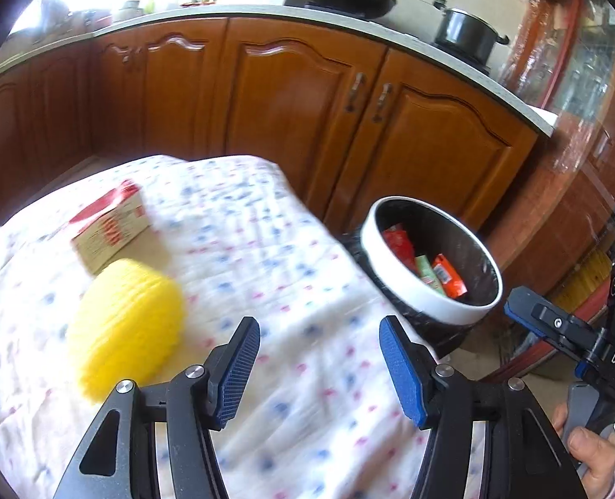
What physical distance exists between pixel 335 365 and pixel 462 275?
0.237 m

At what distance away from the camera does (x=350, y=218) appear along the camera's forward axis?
2.281 feet

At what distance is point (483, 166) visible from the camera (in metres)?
0.478

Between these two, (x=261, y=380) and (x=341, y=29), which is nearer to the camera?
(x=261, y=380)

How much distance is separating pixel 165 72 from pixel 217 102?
254mm

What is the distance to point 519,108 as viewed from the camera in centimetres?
35.3

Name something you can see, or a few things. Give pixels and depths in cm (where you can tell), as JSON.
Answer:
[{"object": "white-rimmed bin", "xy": [434, 298], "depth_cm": 21.4}, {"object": "red-and-white carton", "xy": [109, 229], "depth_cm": 17.0}, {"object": "yellow foam net", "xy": [126, 325]}, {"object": "wood-and-glass cabinet", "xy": [586, 95]}, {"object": "pot", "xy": [465, 28]}]

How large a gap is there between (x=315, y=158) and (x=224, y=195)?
394 millimetres

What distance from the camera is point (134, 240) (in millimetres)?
209

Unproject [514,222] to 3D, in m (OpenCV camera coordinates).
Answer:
(0.642, -0.085, 0.623)

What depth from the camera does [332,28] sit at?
0.413 metres

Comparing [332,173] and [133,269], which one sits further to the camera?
[332,173]

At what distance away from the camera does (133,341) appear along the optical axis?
11.4 centimetres

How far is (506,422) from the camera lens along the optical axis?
0.044 meters

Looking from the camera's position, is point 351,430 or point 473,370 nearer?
point 351,430

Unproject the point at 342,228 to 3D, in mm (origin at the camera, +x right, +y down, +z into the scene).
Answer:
(96, -58, 726)

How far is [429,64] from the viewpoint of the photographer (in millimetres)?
395

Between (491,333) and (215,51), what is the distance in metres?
1.353
